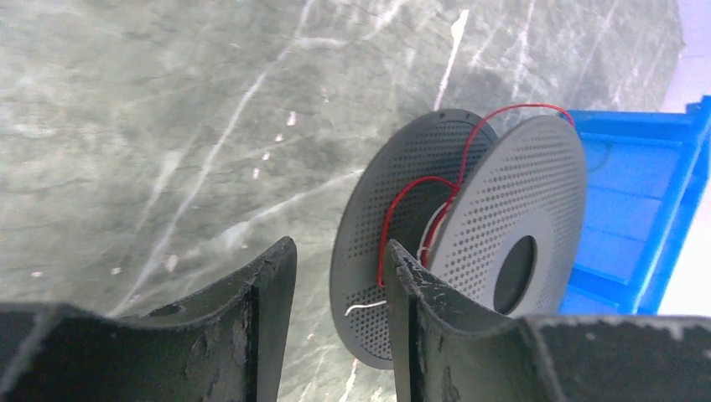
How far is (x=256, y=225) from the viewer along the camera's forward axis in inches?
6.79

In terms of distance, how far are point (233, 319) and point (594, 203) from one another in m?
0.33

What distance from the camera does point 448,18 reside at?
0.22 m

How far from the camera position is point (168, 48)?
131mm

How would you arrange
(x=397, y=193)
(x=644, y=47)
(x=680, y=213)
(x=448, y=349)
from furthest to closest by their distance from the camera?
(x=644, y=47), (x=680, y=213), (x=397, y=193), (x=448, y=349)

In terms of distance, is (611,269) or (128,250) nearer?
(128,250)

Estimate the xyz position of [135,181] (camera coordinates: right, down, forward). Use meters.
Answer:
(-0.082, -0.008, 0.135)

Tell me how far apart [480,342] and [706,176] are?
18.45 inches

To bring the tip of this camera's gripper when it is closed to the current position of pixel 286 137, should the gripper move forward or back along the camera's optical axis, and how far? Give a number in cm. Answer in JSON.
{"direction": "forward", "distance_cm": 2.2}

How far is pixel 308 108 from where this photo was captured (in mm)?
175

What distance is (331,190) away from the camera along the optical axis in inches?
7.75

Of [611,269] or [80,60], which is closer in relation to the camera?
[80,60]

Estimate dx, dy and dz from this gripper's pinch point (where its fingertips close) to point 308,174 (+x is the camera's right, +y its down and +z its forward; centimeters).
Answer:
(-1.7, -3.2, 3.5)

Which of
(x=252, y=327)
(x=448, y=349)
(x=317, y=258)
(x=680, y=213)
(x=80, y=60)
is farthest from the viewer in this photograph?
(x=680, y=213)

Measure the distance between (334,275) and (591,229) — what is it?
228 mm

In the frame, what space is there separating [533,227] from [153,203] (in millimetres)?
204

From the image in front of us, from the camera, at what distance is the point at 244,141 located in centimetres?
15.9

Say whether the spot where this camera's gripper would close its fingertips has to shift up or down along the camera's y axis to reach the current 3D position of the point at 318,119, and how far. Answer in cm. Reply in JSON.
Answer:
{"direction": "up", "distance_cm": 5.9}

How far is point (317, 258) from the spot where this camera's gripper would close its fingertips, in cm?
5.6

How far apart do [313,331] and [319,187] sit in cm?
8.7

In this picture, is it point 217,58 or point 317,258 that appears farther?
point 317,258

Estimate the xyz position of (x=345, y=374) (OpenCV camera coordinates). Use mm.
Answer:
(-6, 115, 242)

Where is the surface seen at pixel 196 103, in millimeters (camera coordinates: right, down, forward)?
(-62, -39, 142)

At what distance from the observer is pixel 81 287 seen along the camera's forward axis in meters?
0.13

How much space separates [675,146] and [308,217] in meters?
0.29

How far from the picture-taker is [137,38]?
0.409 ft

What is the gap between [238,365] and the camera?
8.4 centimetres
